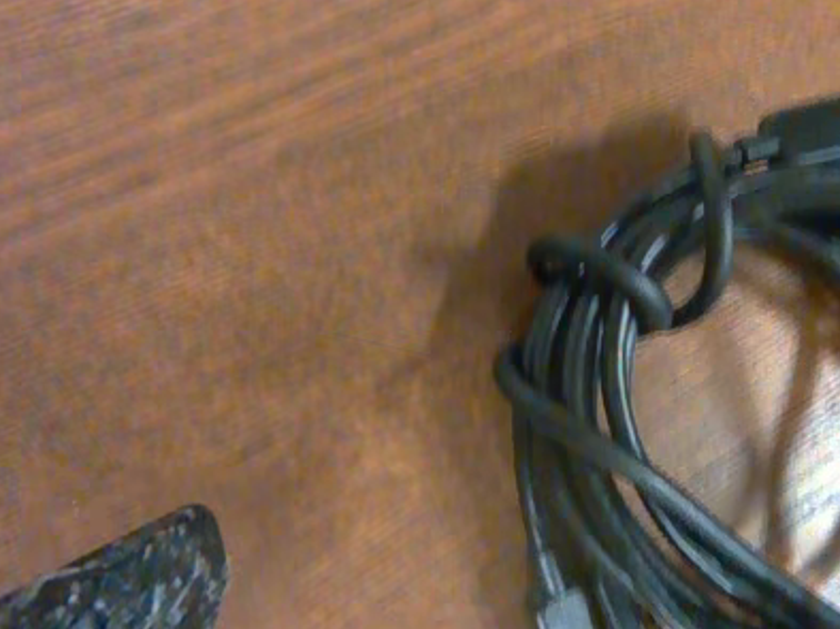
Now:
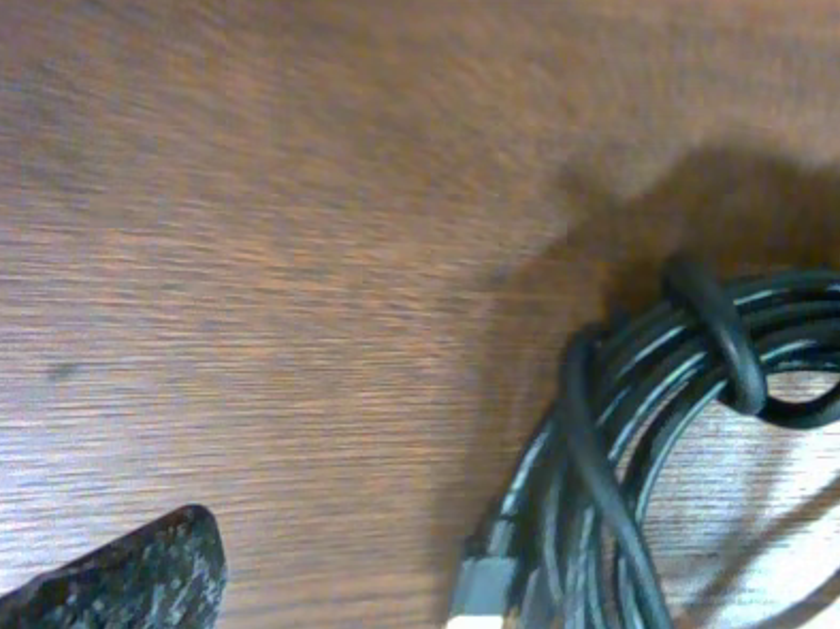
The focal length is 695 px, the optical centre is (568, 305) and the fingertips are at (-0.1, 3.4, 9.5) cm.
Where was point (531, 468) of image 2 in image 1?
[539, 495]
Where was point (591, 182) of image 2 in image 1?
[440, 245]
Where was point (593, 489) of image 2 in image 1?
[585, 452]
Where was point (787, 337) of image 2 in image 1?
[649, 242]
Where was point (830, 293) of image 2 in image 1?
[660, 198]
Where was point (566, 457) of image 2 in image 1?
[554, 455]
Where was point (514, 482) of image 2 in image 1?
[534, 519]
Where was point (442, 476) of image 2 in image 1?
[472, 561]
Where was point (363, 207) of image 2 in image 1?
[269, 373]
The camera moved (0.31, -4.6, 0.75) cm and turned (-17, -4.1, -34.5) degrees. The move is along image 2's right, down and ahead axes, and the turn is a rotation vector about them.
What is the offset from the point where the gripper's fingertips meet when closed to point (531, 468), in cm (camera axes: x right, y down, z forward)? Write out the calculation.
In image 1: (539, 495)
Lens distortion: small
Without the rotation = (539, 495) rotated by (17, 4.1, 34.5) degrees = (547, 262)
Parallax in y = 262 - 468 = -206 px
Pixels from centre = 262 - 305 = -43 px
Depth = (focal length × move down - pixels from centre × move ahead) / parallax = (695 × (-4.6) - (-43) × 0.75) / (-206) = (-3197 - (-32.25)) / (-206) = -3164.75 / (-206) = 15.4 cm
Right of the camera = (x - centre x) × depth / focal length = (531 - 568) × 15.4 / 695 = -0.8 cm
Down from the camera = (y - centre y) × depth / focal length = (468 - 305) × 15.4 / 695 = 3.6 cm
Offset = (right, down, depth) - fingertips = (-0.8, 3.6, 15.4) - (-0.1, 3.4, 9.5) = (-0.7, 0.2, 5.9) cm
Is that point where the fingertips would close? no
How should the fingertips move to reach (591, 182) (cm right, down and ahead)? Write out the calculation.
In image 1: (440, 245)
Lens distortion: small
Without the rotation = (440, 245) rotated by (17, 4.1, 34.5) degrees = (604, -15)
Parallax in y = -15 - 182 = -197 px
Pixels from centre = -15 - 305 = -320 px
Depth = (focal length × move down - pixels from centre × move ahead) / parallax = (695 × (-4.6) - (-320) × 0.75) / (-197) = (-3197 - (-240)) / (-197) = -2957 / (-197) = 15.0 cm
Right of the camera = (x - centre x) × depth / focal length = (591 - 568) × 15.0 / 695 = 0.5 cm
Down from the camera = (y - centre y) × depth / focal length = (182 - 305) × 15.0 / 695 = -2.7 cm
Offset = (right, down, depth) - fingertips = (0.5, -2.7, 15.0) - (-0.1, 3.4, 9.5) = (0.6, -6.1, 5.5) cm
Is that point where the fingertips would close? no
